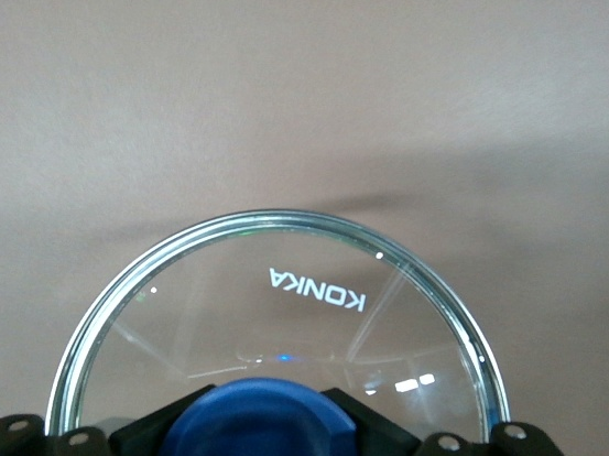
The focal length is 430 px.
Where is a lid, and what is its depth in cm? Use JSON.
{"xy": [307, 299], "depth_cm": 29.1}
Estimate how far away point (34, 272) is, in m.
0.290
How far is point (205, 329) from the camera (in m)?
0.290
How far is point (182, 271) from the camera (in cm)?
27.0
